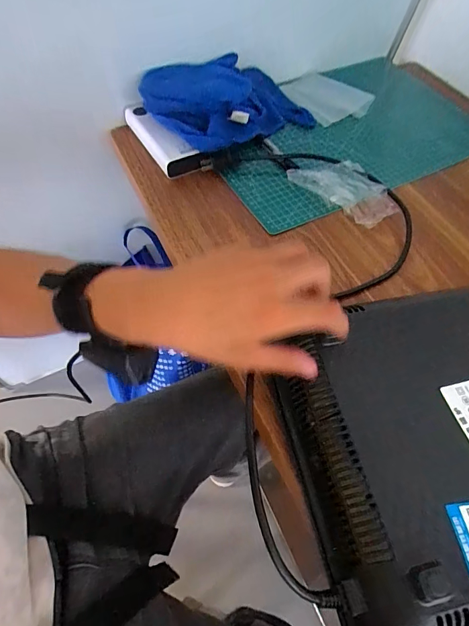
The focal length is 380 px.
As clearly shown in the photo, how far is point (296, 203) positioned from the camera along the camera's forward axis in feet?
1.60

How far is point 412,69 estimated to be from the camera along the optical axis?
722mm

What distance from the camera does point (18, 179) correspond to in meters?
0.93

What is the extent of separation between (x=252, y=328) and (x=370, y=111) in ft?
1.73

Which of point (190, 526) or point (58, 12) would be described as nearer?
point (58, 12)

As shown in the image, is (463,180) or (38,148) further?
(38,148)

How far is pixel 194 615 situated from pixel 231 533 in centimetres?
55.8

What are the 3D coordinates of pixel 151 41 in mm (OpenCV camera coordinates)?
(-85, -278, 392)

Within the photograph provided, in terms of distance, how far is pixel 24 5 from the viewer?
1.369 ft

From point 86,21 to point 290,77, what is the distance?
1.417 ft

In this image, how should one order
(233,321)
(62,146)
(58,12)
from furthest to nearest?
(62,146), (58,12), (233,321)

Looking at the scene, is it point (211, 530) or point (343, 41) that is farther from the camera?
point (211, 530)

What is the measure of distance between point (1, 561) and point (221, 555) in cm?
73.4

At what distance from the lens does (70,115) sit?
68.8 cm

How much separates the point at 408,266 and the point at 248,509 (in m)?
0.75

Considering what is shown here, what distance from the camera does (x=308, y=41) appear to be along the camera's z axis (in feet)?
1.99

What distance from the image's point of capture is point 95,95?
569mm

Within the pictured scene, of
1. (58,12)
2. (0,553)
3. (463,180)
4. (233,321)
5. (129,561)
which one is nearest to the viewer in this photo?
(233,321)

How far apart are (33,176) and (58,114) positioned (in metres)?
0.28

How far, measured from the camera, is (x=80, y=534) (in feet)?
1.27

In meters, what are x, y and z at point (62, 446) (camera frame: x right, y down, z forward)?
(-0.213, 0.166, 0.461)

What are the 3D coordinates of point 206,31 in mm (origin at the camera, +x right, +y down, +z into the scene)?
(-32, -321, 437)

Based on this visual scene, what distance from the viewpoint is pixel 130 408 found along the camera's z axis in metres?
0.51
